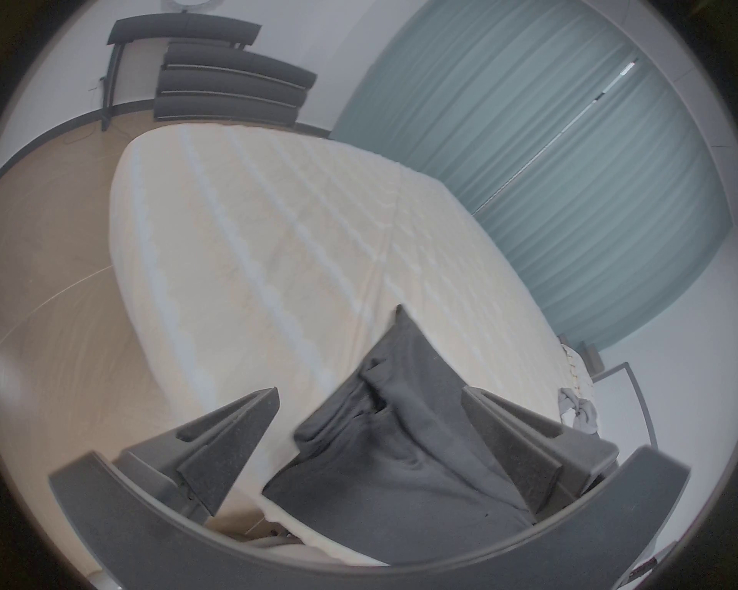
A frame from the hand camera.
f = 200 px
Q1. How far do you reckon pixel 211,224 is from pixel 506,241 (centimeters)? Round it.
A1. ~172 centimetres.

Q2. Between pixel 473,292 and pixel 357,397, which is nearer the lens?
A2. Pixel 357,397.

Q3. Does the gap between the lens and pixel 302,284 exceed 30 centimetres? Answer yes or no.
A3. No.

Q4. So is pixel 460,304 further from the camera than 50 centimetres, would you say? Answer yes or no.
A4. No.

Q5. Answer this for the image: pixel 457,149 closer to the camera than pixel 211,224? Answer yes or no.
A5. No.

